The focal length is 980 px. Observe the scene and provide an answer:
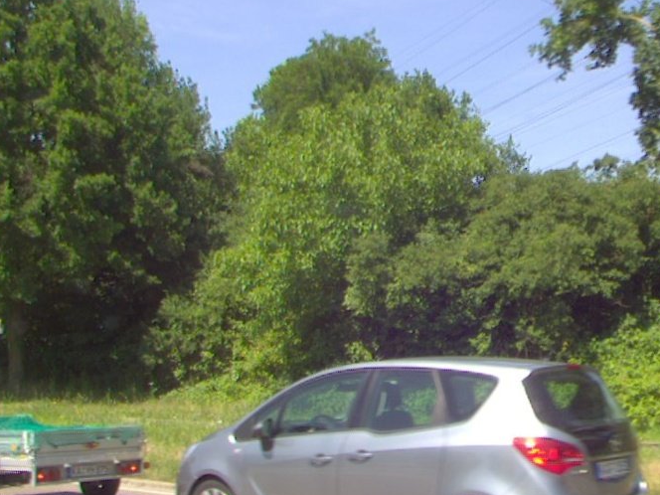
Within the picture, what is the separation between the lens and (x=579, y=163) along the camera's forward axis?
25974mm

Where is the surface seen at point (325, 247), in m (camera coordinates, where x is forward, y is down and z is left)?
(23.27, 0.02, 0.05)

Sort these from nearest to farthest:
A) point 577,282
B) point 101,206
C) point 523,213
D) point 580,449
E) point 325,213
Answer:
point 580,449 < point 577,282 < point 523,213 < point 325,213 < point 101,206

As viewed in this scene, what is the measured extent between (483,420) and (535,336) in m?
14.5

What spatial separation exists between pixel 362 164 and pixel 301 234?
2439mm

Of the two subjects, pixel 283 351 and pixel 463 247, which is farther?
pixel 283 351

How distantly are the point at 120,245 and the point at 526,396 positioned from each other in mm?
26442

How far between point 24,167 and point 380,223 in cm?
1254

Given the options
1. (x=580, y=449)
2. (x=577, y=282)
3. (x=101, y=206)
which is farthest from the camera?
(x=101, y=206)

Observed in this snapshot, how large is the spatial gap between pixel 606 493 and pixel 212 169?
112ft

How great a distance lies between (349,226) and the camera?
23264 millimetres

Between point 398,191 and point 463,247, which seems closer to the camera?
point 463,247

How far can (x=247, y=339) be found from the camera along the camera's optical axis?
29.6 meters

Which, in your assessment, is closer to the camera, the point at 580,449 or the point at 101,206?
the point at 580,449

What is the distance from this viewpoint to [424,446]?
672cm

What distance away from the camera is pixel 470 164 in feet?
77.8

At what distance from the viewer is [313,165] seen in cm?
2393

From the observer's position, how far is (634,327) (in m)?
21.1

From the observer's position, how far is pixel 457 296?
21518 mm

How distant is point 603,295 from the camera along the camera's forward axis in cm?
2115

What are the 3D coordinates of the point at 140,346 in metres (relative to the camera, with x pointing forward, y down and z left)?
(33.56, 3.25, 6.26)

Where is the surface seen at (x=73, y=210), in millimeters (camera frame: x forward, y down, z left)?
(30208, -990, 7486)

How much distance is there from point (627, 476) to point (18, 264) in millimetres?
28470
